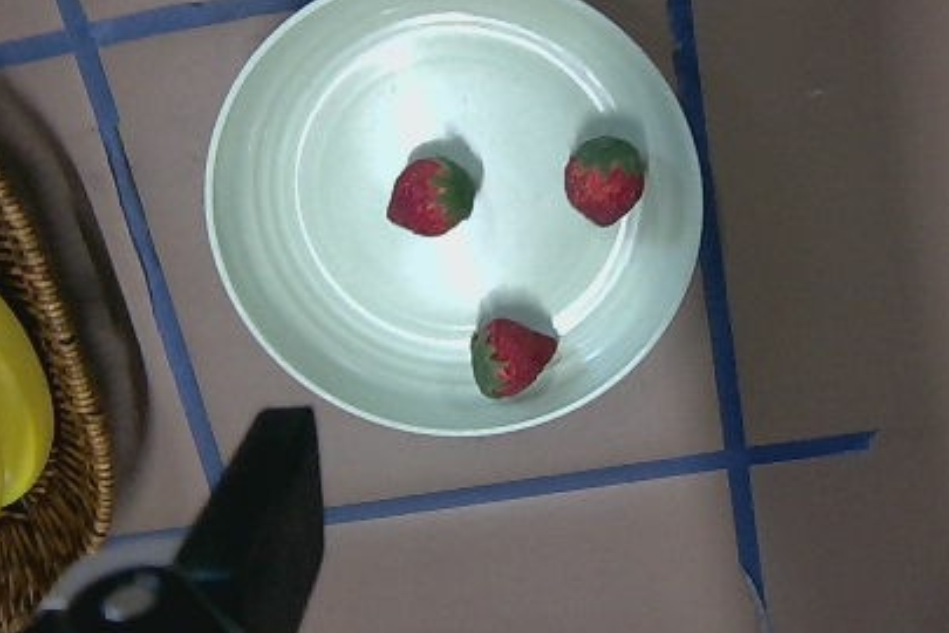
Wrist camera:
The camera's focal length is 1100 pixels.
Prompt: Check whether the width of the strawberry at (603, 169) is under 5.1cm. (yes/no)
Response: Yes.

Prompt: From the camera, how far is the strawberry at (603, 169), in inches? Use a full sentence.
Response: In camera coordinates, the strawberry at (603, 169) has a depth of 16.6in.

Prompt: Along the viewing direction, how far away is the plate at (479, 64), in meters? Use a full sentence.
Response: The z-distance from the camera to the plate at (479, 64) is 0.431m.

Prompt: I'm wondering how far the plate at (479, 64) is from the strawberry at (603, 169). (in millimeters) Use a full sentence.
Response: As the crow flies, the strawberry at (603, 169) to the plate at (479, 64) is 64mm.

